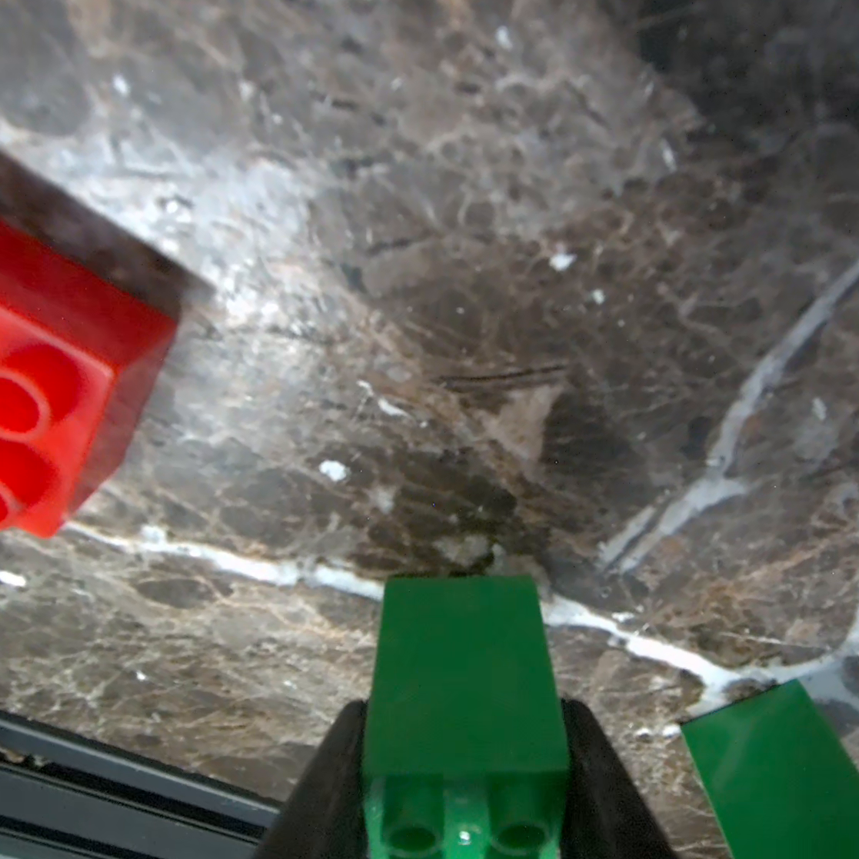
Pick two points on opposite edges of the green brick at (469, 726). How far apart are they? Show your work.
Real span ≈ 3.1 cm
Edge pixels: (366, 726), (564, 726)
Span in pixels = 564 - 366 = 198 px
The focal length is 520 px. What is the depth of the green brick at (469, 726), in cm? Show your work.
Depth = focal length * real span / span in pixels = 520 * 3.1 / 198 = 8.1 cm
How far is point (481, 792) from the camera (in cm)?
7.6
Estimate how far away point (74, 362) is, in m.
0.067
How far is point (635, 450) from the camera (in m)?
0.096
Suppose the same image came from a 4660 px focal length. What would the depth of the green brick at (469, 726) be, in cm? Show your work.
Depth = focal length * real span / span in pixels = 4660 * 3.1 / 198 = 73.0 cm
